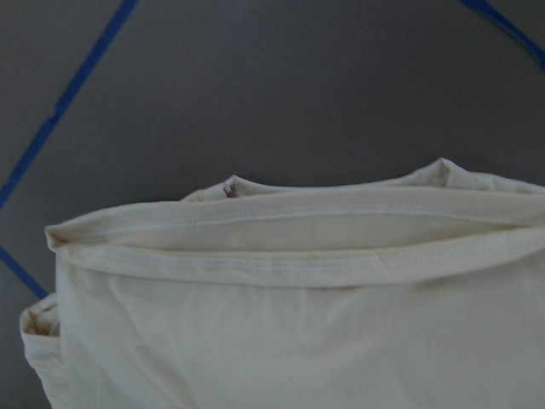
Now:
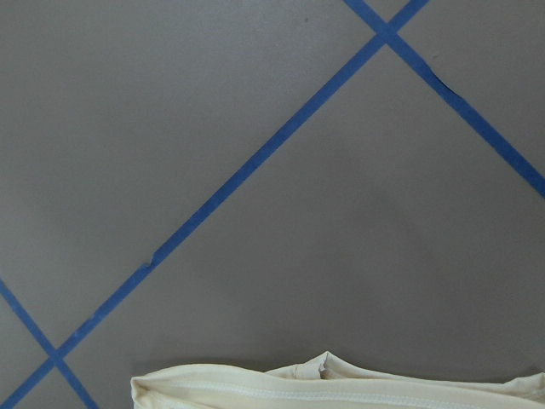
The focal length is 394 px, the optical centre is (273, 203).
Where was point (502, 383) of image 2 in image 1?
[404, 177]
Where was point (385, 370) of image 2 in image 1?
[290, 183]
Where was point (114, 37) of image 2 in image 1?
out of view
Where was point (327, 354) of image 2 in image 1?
[234, 177]
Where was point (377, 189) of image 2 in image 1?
out of view
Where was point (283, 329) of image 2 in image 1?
[189, 159]
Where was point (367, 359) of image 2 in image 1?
[272, 175]
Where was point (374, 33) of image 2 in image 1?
out of view
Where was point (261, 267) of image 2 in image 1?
[160, 99]
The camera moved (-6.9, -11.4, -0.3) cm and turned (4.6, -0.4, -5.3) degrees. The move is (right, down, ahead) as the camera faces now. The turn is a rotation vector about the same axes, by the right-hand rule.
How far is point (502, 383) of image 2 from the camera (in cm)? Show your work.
In image 1: (404, 177)
Lens distortion: small
With the camera's turn undone = (404, 177) rotated by (-4.6, 0.4, 5.3) degrees = (407, 221)
Parallax in y = 221 - 383 = -162 px
Pixels from centre = 221 - 203 = 18 px
Depth = (focal length · move down - pixels from centre · move ahead) / parallax = (394 · (-11.4) - 18 · (-0.3)) / (-162) = (-4491.6 - (-5.4)) / (-162) = -4486.2 / (-162) = 27.7 cm
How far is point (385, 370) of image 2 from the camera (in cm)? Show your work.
In image 1: (290, 183)
Lens distortion: small
With the camera's turn undone = (290, 183) rotated by (-4.6, 0.4, 5.3) degrees = (293, 216)
Parallax in y = 216 - 370 = -154 px
Pixels from centre = 216 - 203 = 13 px
Depth = (focal length · move down - pixels from centre · move ahead) / parallax = (394 · (-11.4) - 13 · (-0.3)) / (-154) = (-4491.6 - (-3.9)) / (-154) = -4487.7 / (-154) = 29.1 cm
